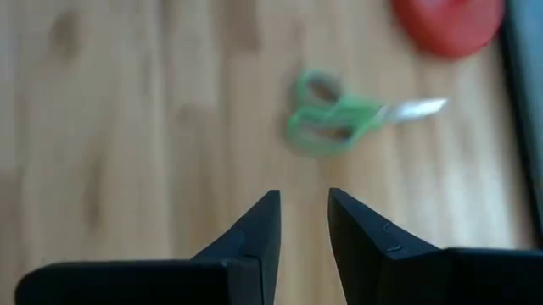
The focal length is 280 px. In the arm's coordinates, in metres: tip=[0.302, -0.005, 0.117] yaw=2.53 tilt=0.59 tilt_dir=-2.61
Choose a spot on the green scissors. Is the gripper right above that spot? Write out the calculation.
Green scissors: at (336, 115)
Spot straight below the gripper: (248, 201)
Offset right in the image ≈ 0.080 m
Offset up in the image ≈ 0.079 m
Image right, in the arm's axes = (cos(yaw), sin(yaw)) = (cos(2.53), sin(2.53)) = (-0.819, 0.574)
Image up, in the arm's axes = (-sin(yaw), cos(yaw)) = (-0.574, -0.819)
Move = offset right · image right + offset up · image up = 0.080 · (-0.819, 0.574) + 0.079 · (-0.574, -0.819) = (-0.111, -0.019) m
New position = tip + move = (0.302, -0.005) + (-0.111, -0.019) = (0.191, -0.024) m
Length of the move = √((-0.111)² + (-0.019)²) = 0.113 m
Lined up (within 0.02 m)? 0.113 ≥ 0.02, so no
